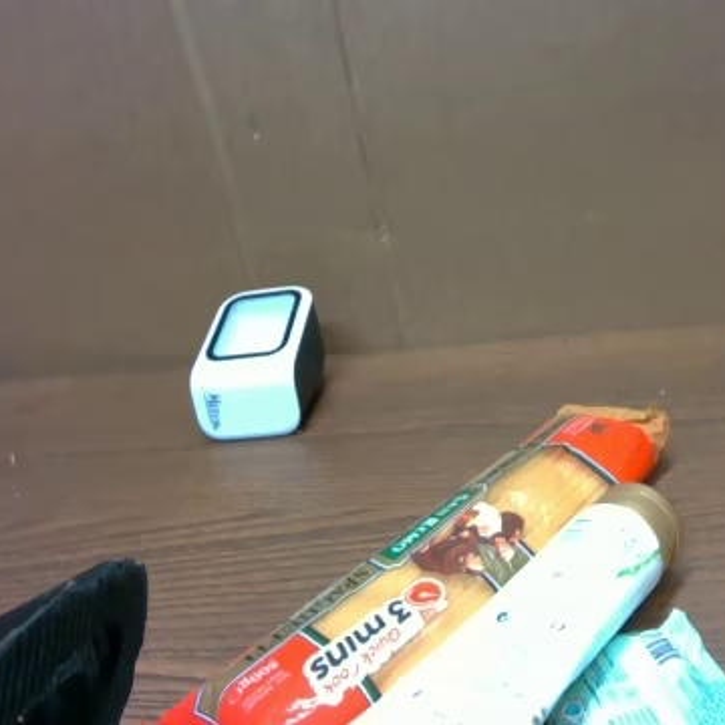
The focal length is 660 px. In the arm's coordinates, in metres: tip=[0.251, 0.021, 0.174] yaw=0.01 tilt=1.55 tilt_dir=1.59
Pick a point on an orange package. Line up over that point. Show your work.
Orange package: pixel (335, 655)
Going straight down, the gripper lands: below the picture
Error right in the picture ≈ -0.074 m
Error up in the picture ≈ 0.121 m
Picture right, in the arm's axes = (cos(yaw), sin(yaw)) = (cos(0.01), sin(0.01)) = (1.000, 0.010)
Picture up, in the arm's axes = (-sin(yaw), cos(yaw)) = (-0.010, 1.000)
Move = error right × picture right + error up × picture up = -0.074 × (1.000, 0.010) + 0.121 × (-0.010, 1.000) = (-0.075, 0.120) m
Goal = tip + move = (0.251, 0.021) + (-0.075, 0.120) = (0.176, 0.141) m
Length of the move = √((-0.075)² + 0.120²) = 0.142 m
Lined up already (within 0.02 m)? 0.142 ≥ 0.02, so no
